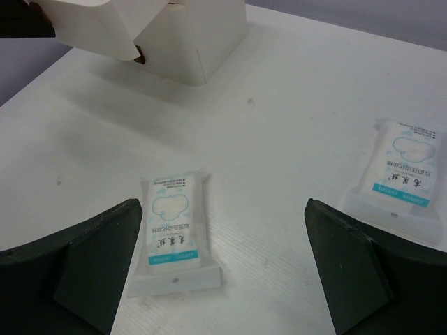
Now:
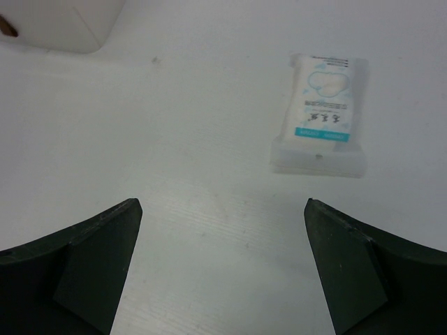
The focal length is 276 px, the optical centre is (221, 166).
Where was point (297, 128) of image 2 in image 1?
[375, 184]
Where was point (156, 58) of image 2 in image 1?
[251, 99]
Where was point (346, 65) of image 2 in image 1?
[433, 136]
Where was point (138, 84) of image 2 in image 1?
[232, 118]
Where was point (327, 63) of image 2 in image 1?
[414, 131]
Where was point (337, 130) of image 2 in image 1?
[417, 194]
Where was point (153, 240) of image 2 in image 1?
[219, 255]
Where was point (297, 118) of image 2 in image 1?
[377, 175]
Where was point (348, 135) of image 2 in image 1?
[428, 201]
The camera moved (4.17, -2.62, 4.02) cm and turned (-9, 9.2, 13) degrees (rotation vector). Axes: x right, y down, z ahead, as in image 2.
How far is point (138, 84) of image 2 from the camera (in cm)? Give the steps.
In image 1: (232, 118)
Lens distortion: small
Corrected for the turn = (232, 118) rotated by (9, -9.2, -13) degrees = (171, 75)
Disparity in x = 171 - 138 = 33 px
Pixels from centre = 171 - 221 = -50 px
Depth = (focal length · move right - pixels from centre · move ahead) / disparity = (276 · 4.17 - (-50) · 4.02) / 33 = (1150.92 - (-201)) / 33 = 1351.92 / 33 = 41.0 cm
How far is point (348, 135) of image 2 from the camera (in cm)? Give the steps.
In image 1: (428, 201)
Lens distortion: small
Corrected for the turn = (428, 201) rotated by (9, -9.2, -13) degrees = (364, 118)
Disparity in y = 118 - 135 = -17 px
Pixels from centre = 118 - 166 = -48 px
Depth = (focal length · move down - pixels from centre · move ahead) / disparity = (276 · (-2.62) - (-48) · 4.02) / (-17) = (-723.12 - (-192.96)) / (-17) = -530.16 / (-17) = 31.2 cm
